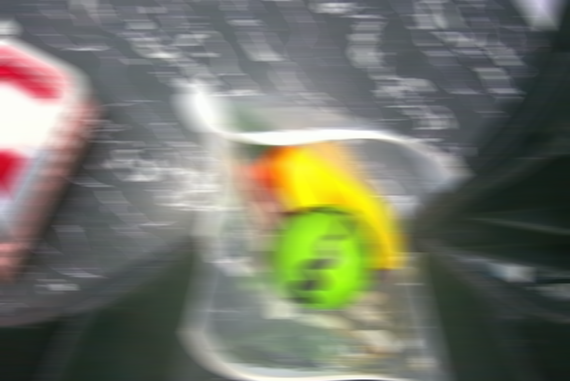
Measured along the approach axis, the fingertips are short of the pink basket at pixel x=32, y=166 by 11.4cm.
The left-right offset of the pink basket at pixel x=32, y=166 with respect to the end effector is 21.6cm left.
